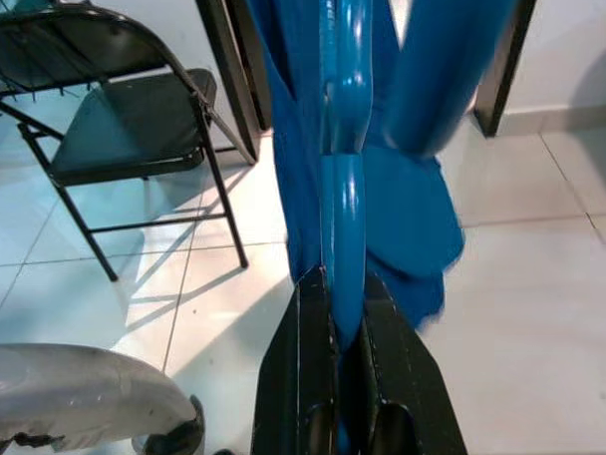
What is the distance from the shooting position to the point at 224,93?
1.162 meters

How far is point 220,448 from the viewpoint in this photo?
0.831 m

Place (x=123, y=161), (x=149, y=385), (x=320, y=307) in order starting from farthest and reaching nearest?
(x=123, y=161) → (x=149, y=385) → (x=320, y=307)

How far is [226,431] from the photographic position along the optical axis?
863 millimetres

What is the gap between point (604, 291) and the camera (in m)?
0.927

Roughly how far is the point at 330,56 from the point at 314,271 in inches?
1.78

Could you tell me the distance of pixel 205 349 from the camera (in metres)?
0.983

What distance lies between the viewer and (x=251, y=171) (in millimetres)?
1361

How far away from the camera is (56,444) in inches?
18.03

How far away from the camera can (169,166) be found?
0.868 m

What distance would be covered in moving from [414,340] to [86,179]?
96.6cm

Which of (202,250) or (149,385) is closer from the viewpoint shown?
(149,385)

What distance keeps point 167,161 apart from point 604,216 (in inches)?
42.79

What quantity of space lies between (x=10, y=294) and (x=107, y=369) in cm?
100.5

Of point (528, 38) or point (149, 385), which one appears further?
point (528, 38)

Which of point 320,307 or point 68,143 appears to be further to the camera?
point 68,143

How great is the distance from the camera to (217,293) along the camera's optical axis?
1.078 m

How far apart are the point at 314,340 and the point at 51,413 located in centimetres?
46.6

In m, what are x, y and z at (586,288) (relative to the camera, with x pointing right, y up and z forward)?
(0.663, -0.143, 0.940)

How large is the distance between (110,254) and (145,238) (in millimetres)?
115

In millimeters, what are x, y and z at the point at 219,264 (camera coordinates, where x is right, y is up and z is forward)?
(-236, -105, 1144)

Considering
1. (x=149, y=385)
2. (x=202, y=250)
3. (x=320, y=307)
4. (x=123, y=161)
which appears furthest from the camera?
(x=202, y=250)

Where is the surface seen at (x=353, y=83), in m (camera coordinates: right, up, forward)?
(0.010, 0.028, 0.078)
